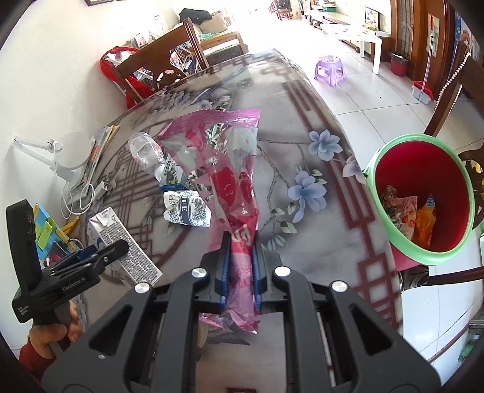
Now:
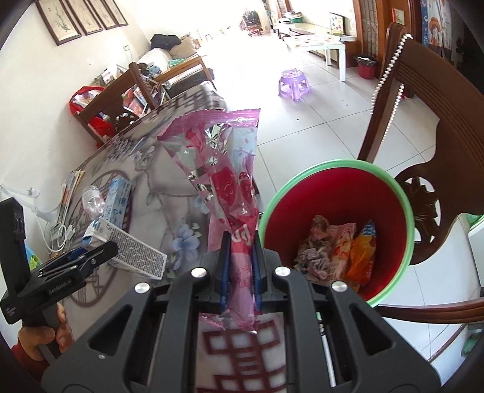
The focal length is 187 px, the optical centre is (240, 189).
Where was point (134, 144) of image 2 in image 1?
[194, 95]
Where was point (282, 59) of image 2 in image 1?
[316, 44]
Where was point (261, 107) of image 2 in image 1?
hidden
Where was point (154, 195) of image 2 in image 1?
hidden
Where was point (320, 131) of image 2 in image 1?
[356, 118]
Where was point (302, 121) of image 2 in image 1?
[339, 106]
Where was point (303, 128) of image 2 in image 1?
[340, 112]
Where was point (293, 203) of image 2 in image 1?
[383, 166]
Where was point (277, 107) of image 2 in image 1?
hidden
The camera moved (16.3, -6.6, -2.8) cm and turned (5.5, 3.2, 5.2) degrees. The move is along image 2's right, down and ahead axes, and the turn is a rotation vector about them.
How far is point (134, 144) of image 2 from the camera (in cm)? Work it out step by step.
In image 1: (194, 95)
Lens distortion: too large to triangulate
Depth by eye ≈ 52.1 cm
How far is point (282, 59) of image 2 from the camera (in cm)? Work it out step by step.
In image 1: (316, 44)
Lens distortion: too large to triangulate
Depth by eye ≈ 214.4 cm
